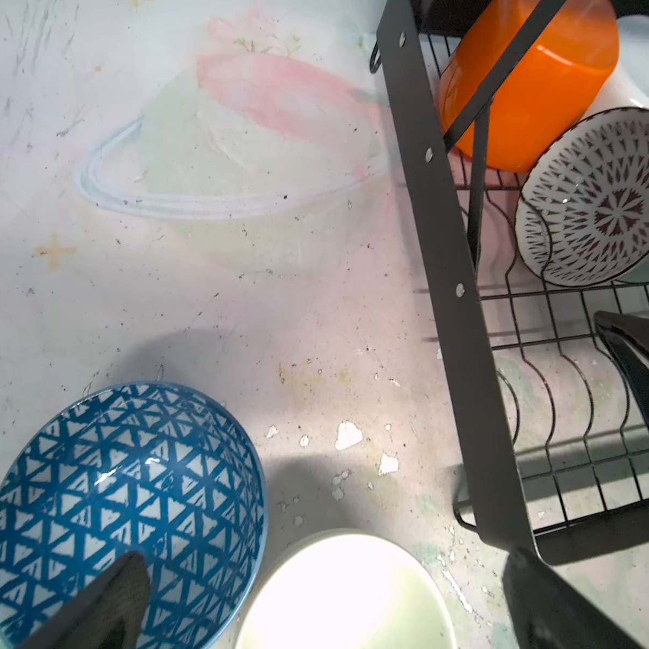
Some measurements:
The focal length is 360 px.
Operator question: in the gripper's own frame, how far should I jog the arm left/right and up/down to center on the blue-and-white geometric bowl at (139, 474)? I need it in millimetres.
left 104 millimetres; down 64 millimetres
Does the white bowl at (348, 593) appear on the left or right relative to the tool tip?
right
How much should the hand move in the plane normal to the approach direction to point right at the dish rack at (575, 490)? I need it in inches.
right 7.8 inches; down 5.4 inches
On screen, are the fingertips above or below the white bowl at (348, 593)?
above
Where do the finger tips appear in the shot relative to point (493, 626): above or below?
above
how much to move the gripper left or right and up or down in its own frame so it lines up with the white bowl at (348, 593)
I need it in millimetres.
right 16 millimetres; down 153 millimetres
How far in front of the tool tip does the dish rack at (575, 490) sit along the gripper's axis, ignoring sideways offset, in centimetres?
~14.7 centimetres
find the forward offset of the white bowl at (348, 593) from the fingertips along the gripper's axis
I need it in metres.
~0.082 metres
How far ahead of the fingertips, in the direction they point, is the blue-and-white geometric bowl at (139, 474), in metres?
~0.091 metres
